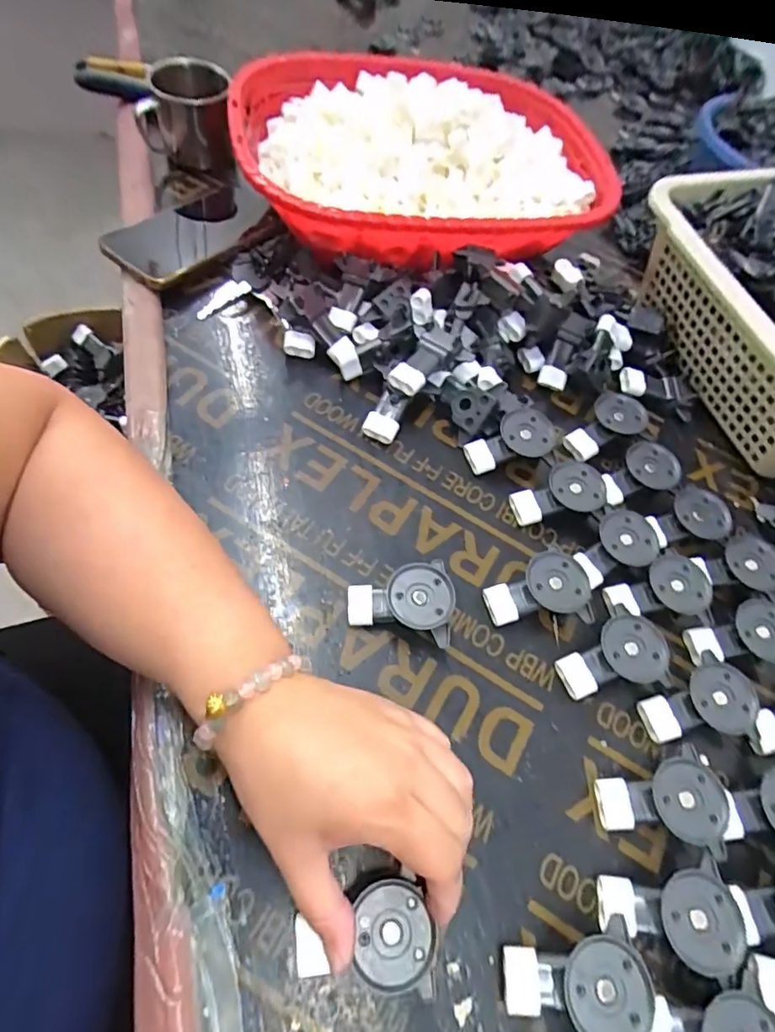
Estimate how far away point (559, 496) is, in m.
0.407
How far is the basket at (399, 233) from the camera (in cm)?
55.1
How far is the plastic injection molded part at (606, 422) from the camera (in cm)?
45.4
